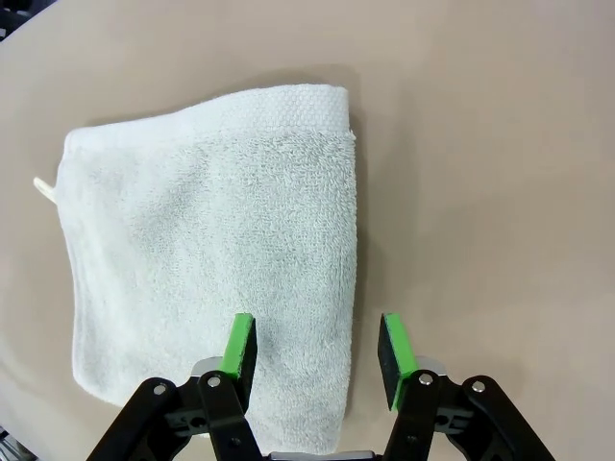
How far into the scene is the towel at (x=207, y=259), counting from the camera? Roughly is fine. Reply in plain English.
Somewhere near 17 cm.

what depth is the spot at pixel (x=213, y=22) at
Roughly is fine. Reply in plain English.
It's about 16 cm away.

how far away is the spot at pixel (x=542, y=121) from the camera in this shot
Roughly is fine. Reply in plain English.
13 cm or so.

